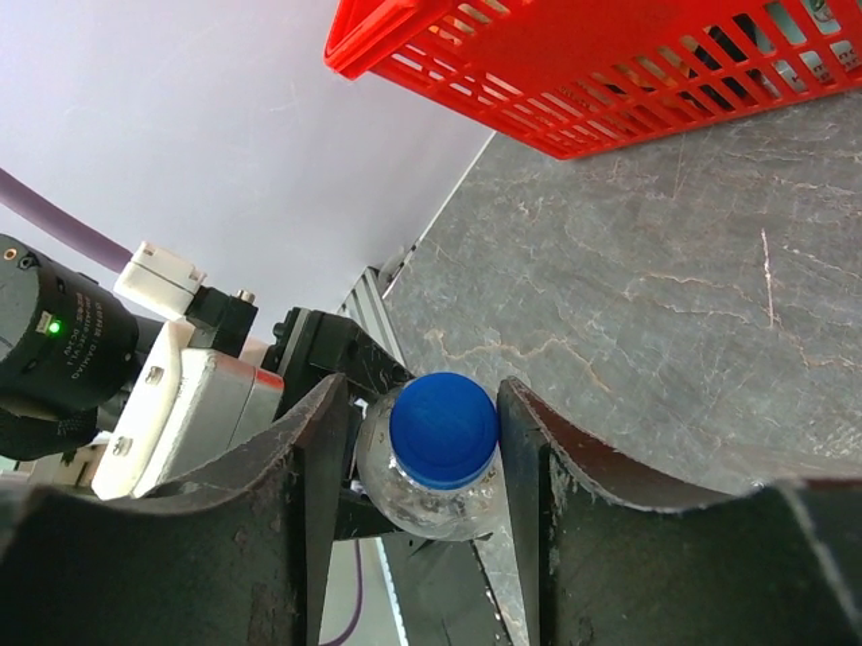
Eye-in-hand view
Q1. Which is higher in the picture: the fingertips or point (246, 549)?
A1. The fingertips.

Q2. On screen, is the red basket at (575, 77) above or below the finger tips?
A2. Above.

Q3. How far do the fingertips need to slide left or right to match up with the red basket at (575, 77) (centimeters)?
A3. Right by 10.5 cm.

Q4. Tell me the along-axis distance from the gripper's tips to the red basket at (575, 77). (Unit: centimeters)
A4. Roughly 27.4 cm.

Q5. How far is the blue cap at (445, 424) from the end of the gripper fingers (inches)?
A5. Roughly 0.5 in.

